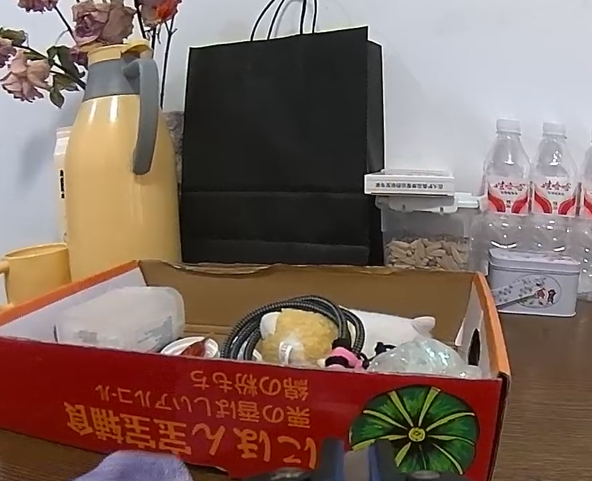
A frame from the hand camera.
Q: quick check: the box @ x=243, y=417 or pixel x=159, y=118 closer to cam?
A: the box @ x=243, y=417
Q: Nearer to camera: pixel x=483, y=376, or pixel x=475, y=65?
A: pixel x=483, y=376
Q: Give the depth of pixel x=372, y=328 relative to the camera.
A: 0.355 metres
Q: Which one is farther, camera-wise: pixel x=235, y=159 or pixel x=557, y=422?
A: pixel x=235, y=159
